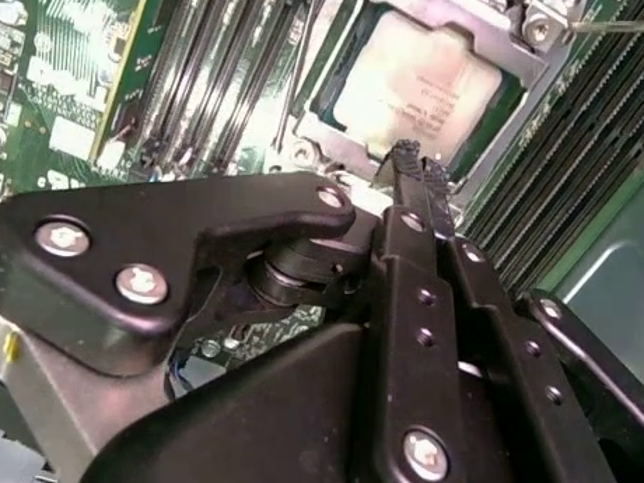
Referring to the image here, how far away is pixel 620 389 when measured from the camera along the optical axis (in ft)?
0.323

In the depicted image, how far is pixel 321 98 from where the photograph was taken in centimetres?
17.8

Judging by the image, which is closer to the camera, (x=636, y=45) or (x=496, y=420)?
(x=496, y=420)

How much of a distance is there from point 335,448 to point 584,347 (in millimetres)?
64

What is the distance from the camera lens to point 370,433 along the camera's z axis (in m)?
0.064

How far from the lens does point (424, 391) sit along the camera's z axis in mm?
72

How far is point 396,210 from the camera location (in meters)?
0.122

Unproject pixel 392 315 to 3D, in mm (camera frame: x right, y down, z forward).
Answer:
(11, 11, 83)

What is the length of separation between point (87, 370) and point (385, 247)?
0.183 feet

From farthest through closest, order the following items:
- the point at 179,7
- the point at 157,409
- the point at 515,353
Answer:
the point at 179,7
the point at 515,353
the point at 157,409

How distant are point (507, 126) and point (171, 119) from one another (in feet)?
0.361

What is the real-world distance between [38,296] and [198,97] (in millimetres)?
123

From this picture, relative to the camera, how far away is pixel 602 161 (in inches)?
7.25

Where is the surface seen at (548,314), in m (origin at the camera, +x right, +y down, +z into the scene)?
(0.047, 0.015, 0.113)

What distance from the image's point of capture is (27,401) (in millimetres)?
73

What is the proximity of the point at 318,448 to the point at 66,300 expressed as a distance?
3.4 centimetres

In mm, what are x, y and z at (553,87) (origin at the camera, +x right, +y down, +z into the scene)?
(75, -50, 173)

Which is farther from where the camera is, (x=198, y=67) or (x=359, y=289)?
(x=198, y=67)

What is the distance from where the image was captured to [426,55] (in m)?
0.165

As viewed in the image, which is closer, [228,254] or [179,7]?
[228,254]

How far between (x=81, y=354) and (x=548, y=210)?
0.170 meters

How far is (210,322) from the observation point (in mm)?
101

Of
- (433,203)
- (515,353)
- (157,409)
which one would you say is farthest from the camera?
(433,203)
